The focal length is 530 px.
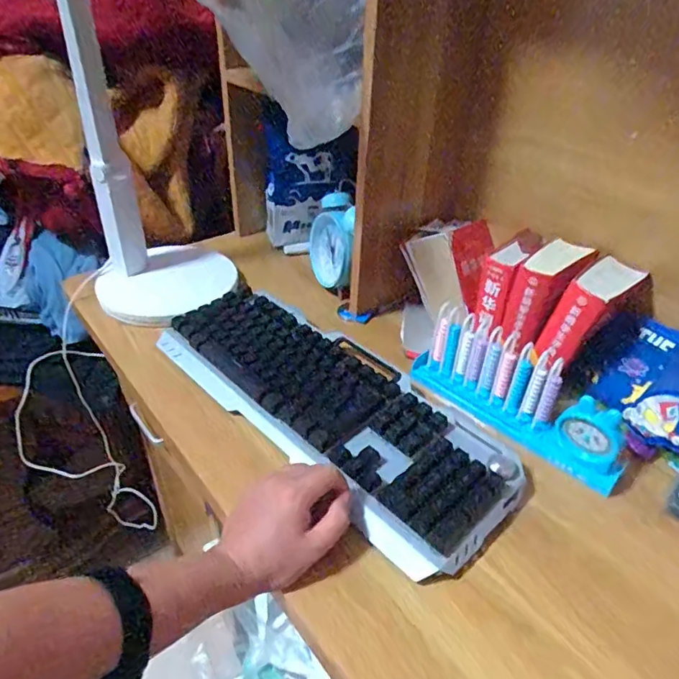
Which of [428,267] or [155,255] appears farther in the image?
[155,255]

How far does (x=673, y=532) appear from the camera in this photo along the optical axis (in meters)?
0.462

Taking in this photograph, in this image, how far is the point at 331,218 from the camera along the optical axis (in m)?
0.737

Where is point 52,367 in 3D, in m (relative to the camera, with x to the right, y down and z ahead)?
(-0.479, 0.047, 0.874)

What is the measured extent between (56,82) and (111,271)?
313 mm

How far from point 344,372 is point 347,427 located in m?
0.078

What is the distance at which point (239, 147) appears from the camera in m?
0.870

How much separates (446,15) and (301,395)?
16.58 inches

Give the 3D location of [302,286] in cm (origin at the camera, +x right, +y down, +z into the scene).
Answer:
(-6.4, -9.1, 90.0)

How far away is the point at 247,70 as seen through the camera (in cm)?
75.6

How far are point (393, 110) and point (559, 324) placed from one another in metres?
0.297

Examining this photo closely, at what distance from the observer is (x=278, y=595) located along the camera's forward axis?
1.358ft

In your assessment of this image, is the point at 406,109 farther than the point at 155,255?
No

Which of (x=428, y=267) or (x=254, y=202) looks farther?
(x=254, y=202)

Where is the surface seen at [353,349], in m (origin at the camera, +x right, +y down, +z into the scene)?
(0.017, 0.012, 0.619)

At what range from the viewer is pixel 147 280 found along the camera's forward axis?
2.487 feet

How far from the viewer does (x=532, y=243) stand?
2.058 ft

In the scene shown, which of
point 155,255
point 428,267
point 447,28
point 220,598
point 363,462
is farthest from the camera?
point 155,255

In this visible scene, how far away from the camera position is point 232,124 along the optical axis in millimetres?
828

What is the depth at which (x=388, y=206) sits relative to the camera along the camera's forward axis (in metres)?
0.672

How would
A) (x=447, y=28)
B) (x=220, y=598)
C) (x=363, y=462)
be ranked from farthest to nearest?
(x=447, y=28)
(x=363, y=462)
(x=220, y=598)

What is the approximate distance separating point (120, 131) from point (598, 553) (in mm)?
852

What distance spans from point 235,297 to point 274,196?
23.1cm
